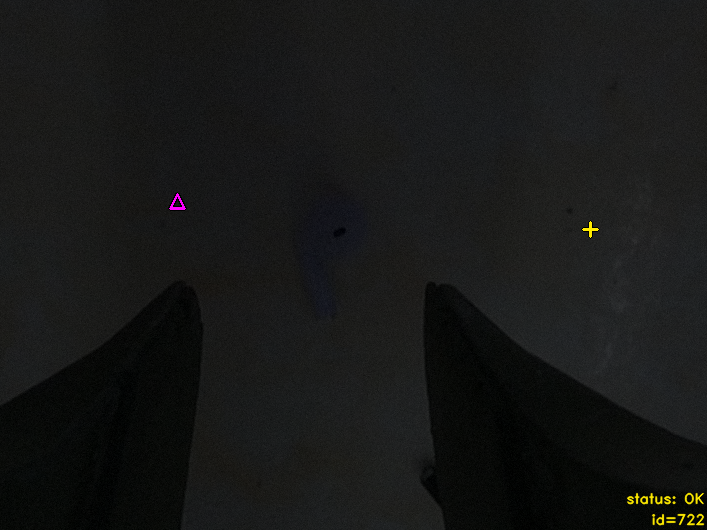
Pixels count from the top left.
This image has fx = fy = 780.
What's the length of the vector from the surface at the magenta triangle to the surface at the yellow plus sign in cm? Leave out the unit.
10.5
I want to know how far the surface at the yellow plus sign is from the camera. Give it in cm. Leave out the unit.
20.0
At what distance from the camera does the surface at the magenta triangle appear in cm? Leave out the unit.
19.6
